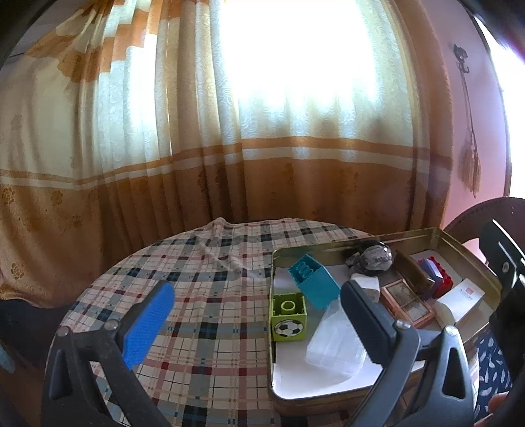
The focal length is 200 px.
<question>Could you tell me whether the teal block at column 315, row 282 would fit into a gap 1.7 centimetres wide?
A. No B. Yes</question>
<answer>A</answer>
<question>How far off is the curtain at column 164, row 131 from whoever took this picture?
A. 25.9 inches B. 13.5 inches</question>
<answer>A</answer>
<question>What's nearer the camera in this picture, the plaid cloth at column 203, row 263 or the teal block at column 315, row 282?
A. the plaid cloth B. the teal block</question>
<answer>B</answer>
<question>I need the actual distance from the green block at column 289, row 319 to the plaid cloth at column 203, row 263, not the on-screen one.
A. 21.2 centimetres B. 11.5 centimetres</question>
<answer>A</answer>
